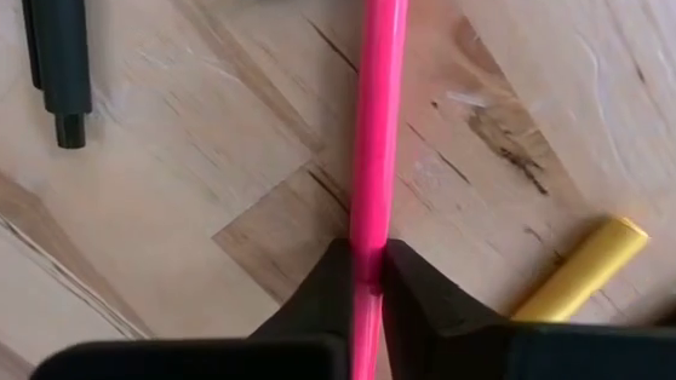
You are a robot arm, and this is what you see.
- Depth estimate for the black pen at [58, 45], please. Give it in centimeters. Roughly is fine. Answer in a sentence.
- From where the picture was taken, the black pen at [58, 45] is about 8 centimeters away.
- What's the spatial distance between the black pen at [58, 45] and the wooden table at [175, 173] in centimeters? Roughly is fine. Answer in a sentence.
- Measured in 3D, the distance from the black pen at [58, 45] to the wooden table at [175, 173] is 4 centimeters.
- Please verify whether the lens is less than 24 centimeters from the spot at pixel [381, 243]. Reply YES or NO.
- YES
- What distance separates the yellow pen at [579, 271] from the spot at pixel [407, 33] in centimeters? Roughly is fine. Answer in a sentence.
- The direct distance between the yellow pen at [579, 271] and the spot at pixel [407, 33] works out to 8 centimeters.
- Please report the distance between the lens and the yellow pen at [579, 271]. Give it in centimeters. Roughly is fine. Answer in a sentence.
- The camera depth at the yellow pen at [579, 271] is 10 centimeters.
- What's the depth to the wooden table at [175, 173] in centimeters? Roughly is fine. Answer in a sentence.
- The wooden table at [175, 173] has a depth from the camera of 10 centimeters.
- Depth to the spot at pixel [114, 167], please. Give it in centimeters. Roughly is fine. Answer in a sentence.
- Measured from the camera, the spot at pixel [114, 167] is 10 centimeters away.
